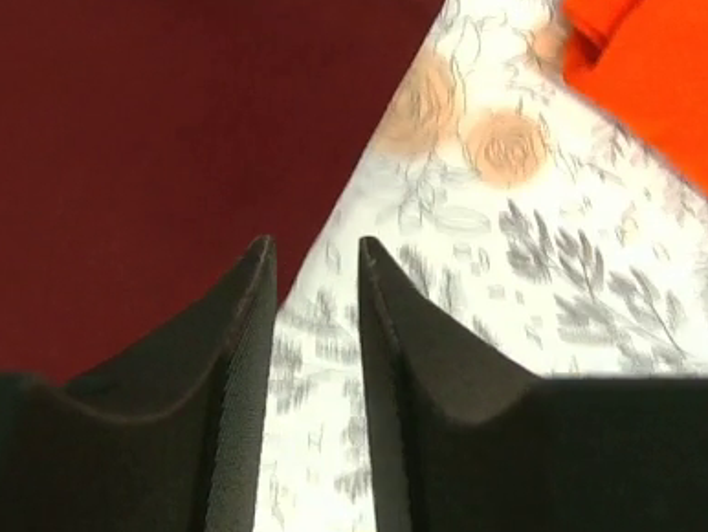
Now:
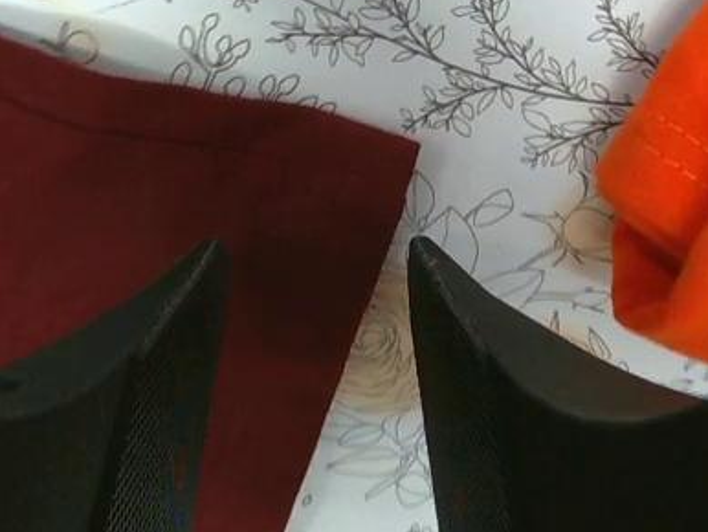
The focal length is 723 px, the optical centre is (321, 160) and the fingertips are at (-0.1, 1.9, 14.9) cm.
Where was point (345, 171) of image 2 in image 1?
out of view
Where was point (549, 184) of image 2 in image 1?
[529, 11]
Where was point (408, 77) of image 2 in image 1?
out of view
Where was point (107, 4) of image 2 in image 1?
out of view
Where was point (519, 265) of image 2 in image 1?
[504, 60]
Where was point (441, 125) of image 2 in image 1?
out of view
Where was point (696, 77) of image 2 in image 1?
out of view
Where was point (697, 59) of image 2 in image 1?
out of view
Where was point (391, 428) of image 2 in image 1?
[404, 166]
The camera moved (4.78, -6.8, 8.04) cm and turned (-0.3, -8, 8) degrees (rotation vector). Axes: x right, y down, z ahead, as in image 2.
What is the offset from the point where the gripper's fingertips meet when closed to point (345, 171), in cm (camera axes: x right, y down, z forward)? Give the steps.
In image 1: out of view, so can't triangulate
Estimated depth ≈ 15.0 cm
Right of the camera = (x − centre x) × depth ÷ focal length = (345 − 321) × 15.0 ÷ 723 = 0.5 cm
Down from the camera = (y − centre y) × depth ÷ focal length = (171 − 160) × 15.0 ÷ 723 = 0.2 cm
Offset = (right, down, depth) − fingertips = (0.5, 0.2, 15.0) − (-0.1, 1.9, 14.9) = (0.6, -1.7, 0.1) cm
Would the fingertips close on that exact spot? maybe
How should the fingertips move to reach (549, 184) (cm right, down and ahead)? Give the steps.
In image 1: (529, 11)
Lens distortion: small
Without the rotation = (529, 11) rotated by (0.3, 8, -8) degrees = (619, -37)
Shift in y = -37 − 184 = -221 px
Pixels from centre = -37 − 160 = -197 px
Depth = (focal length × move down − pixels from centre × move ahead) ÷ shift = (723 × (-6.8) − (-197) × 8.04) ÷ (-221) = (-4916.4 − (-1583.88)) ÷ (-221) = -3332.52 ÷ (-221) = 15.1 cm
Right of the camera = (x − centre x) × depth ÷ focal length = (549 − 321) × 15.1 ÷ 723 = 4.8 cm
Down from the camera = (y − centre y) × depth ÷ focal length = (184 − 160) × 15.1 ÷ 723 = 0.5 cm
Offset = (right, down, depth) − fingertips = (4.8, 0.5, 15.1) − (-0.1, 1.9, 14.9) = (4.9, -1.4, 0.2) cm
Would the fingertips close on that exact spot? maybe
